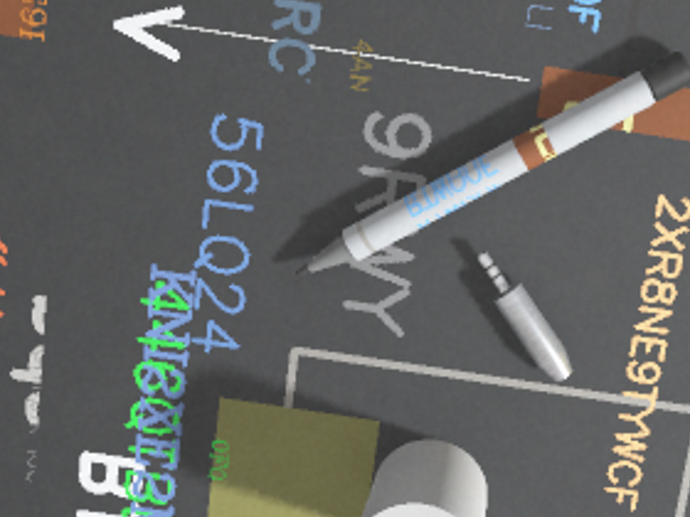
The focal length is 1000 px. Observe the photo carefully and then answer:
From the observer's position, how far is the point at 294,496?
13.10 inches

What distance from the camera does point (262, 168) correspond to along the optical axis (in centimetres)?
31.1

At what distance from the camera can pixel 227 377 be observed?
0.328 metres

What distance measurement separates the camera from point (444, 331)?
312mm

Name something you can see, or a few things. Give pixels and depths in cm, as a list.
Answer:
- plug (528, 323): 29.7 cm
- pen (506, 161): 28.7 cm

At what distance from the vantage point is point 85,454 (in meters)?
0.342

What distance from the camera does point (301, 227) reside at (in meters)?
0.313

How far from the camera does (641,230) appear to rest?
0.294 metres

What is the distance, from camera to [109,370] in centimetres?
33.4
